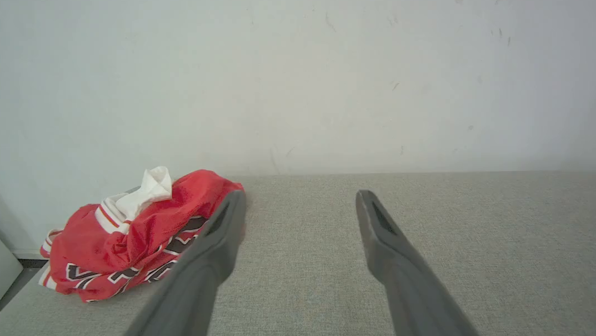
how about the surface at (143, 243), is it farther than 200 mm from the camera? Yes.
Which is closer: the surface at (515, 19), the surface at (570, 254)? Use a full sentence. Checking the surface at (515, 19) against the surface at (570, 254), the one with less depth is the surface at (570, 254).
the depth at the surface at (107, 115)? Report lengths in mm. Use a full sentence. The distance from the camera to the surface at (107, 115) is 562 mm.
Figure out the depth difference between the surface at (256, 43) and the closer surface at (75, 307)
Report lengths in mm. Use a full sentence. The surface at (256, 43) is more remote from the camera than the surface at (75, 307) by 184 mm.
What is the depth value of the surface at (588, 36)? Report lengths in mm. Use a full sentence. Relative to the camera, the surface at (588, 36) sits at a depth of 403 mm.
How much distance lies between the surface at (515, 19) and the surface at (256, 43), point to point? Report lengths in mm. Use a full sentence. The real-world distance between the surface at (515, 19) and the surface at (256, 43) is approximately 424 mm.
